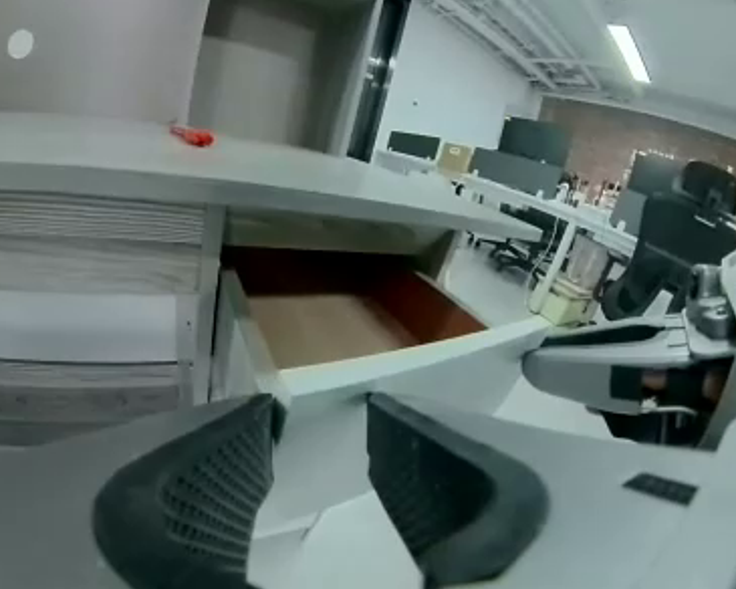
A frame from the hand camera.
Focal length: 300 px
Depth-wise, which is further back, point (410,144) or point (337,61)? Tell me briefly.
Point (410,144), I'd say.

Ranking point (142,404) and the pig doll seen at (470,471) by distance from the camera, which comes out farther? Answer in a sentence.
This photo doesn't show any pig doll.

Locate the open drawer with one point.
(343,321)

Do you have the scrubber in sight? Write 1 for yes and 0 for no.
0

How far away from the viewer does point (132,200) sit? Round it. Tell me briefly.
Estimated at 5 in.

